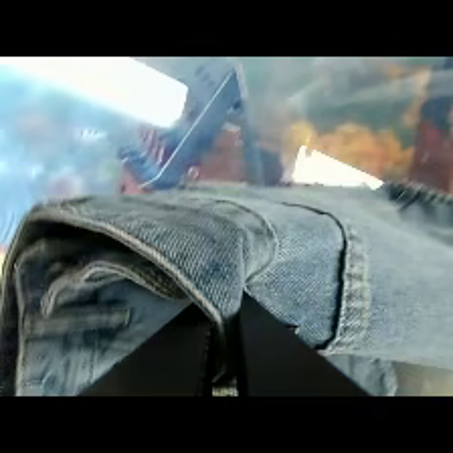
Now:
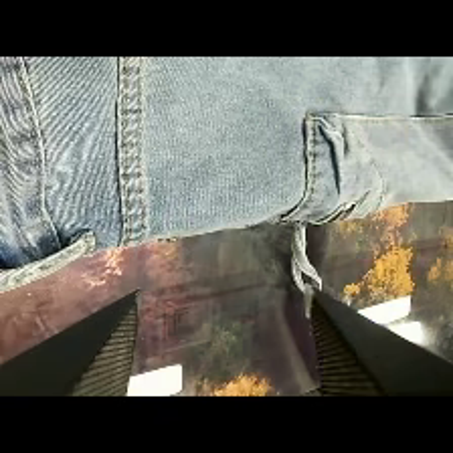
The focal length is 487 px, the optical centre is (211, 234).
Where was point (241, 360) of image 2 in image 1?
out of view
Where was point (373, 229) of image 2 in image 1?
out of view
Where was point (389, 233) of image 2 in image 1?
out of view
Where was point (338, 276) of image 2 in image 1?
out of view
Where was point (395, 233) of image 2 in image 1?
out of view
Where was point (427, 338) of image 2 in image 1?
out of view
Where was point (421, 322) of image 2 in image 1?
out of view
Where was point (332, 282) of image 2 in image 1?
out of view
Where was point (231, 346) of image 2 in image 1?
out of view
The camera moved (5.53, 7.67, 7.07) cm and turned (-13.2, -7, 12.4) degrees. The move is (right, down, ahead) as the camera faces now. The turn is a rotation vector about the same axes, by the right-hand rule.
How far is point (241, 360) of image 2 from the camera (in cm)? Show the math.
In image 1: out of view, so can't triangulate
Depth by eye ≈ 34.5 cm
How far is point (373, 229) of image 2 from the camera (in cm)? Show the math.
In image 1: out of view, so can't triangulate
Depth by eye ≈ 39.2 cm
